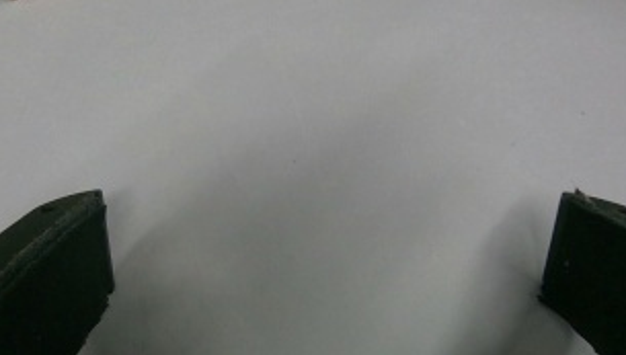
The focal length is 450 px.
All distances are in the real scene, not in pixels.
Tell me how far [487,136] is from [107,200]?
99 mm

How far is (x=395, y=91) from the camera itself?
12.5 cm

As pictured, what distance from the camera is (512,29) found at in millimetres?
137

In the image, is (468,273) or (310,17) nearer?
(468,273)

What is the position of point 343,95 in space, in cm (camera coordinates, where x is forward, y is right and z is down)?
(12.4, 0.8, -2.3)

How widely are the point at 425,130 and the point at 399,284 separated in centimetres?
4.2

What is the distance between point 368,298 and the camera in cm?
10.1

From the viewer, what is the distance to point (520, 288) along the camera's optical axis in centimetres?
10.4

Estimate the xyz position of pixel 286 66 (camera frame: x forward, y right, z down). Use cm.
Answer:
(12.7, -0.8, -3.2)

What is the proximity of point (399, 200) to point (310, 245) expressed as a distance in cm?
2.5

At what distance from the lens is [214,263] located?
10.3 centimetres

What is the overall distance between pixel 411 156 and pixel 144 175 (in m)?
0.068

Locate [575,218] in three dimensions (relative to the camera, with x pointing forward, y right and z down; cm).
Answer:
(8.0, 4.6, 0.7)

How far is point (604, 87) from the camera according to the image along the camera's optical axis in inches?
5.09

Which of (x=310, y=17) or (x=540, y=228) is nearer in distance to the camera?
(x=540, y=228)

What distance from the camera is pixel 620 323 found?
7.2 centimetres

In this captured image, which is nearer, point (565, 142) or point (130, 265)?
point (130, 265)

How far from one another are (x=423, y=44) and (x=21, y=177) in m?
0.116

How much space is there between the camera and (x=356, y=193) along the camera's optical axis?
4.41 inches

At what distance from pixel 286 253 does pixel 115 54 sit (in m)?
0.077

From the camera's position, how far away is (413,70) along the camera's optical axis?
129 millimetres
